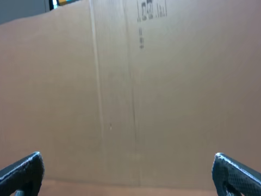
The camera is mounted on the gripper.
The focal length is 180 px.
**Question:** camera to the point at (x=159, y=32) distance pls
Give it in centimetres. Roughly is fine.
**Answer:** 64 centimetres

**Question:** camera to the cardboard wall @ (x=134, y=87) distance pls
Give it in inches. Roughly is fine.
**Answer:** 26 inches

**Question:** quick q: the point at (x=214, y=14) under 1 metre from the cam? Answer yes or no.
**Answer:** yes

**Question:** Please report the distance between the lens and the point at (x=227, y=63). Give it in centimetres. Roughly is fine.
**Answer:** 58 centimetres

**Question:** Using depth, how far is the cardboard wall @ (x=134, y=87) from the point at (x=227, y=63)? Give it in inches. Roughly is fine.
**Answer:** 13 inches

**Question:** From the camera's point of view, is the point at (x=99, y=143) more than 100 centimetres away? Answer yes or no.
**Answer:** no

